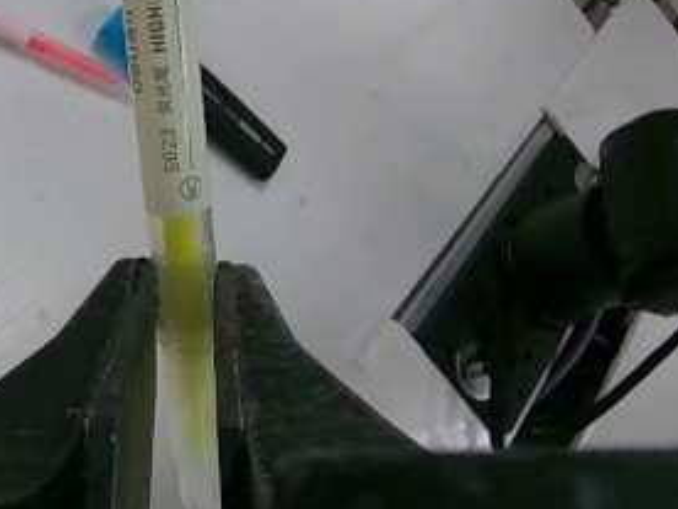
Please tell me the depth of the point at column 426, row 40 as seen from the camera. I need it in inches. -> It's about 22.5in away.
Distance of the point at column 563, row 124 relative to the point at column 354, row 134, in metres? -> Roughly 0.178m in a straight line.
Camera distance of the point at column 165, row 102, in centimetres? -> 13.7cm.
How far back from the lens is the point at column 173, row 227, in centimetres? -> Maybe 14.3cm.
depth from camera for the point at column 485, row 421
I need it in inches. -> Close to 20.0in.
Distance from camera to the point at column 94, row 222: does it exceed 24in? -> No
